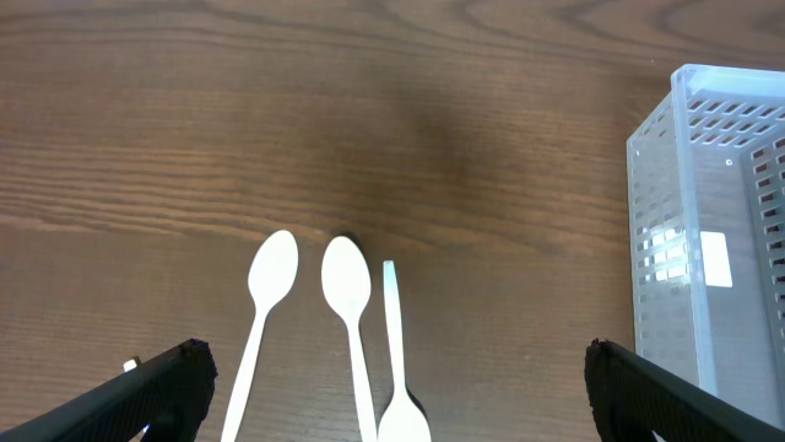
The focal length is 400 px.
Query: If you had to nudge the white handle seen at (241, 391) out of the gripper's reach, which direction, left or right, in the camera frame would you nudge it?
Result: left
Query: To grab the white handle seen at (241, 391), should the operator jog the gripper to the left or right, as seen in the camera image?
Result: left
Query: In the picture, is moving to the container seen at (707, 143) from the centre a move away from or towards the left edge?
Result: away from
